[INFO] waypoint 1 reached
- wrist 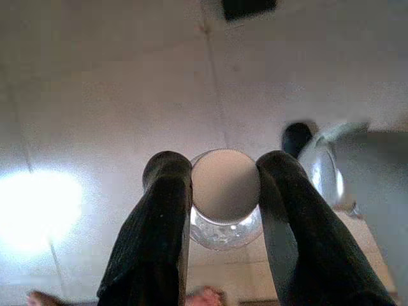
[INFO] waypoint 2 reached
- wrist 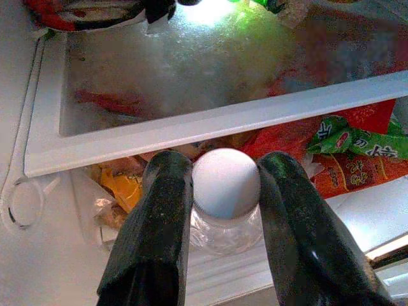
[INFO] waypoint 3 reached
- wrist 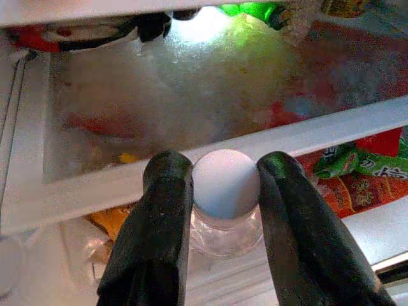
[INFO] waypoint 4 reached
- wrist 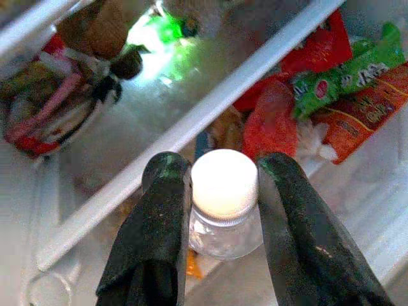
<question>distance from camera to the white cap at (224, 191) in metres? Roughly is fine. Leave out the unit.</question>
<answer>0.09</answer>
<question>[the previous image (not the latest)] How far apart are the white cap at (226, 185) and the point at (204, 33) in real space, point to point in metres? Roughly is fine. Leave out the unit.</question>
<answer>0.35</answer>
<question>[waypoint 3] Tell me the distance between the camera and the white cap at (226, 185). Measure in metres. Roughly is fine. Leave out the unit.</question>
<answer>0.10</answer>
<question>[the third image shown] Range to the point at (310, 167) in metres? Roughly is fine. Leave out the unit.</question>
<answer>0.37</answer>
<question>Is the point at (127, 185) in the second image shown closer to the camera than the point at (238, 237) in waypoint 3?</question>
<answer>No</answer>
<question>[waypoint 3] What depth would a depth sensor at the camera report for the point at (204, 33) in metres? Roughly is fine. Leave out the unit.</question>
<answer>0.39</answer>
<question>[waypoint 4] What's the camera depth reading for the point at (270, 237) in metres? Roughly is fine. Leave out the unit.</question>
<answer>0.08</answer>
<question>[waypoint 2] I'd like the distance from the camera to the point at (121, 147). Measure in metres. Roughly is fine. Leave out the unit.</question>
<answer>0.26</answer>
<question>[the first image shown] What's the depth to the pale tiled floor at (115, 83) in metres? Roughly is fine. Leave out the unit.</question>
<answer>0.64</answer>
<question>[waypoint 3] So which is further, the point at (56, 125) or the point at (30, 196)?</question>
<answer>point at (56, 125)</answer>
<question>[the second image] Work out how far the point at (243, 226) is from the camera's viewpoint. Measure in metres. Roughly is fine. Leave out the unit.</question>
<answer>0.11</answer>
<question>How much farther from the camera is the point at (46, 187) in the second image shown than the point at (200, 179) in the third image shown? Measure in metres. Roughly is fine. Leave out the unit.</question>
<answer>0.17</answer>
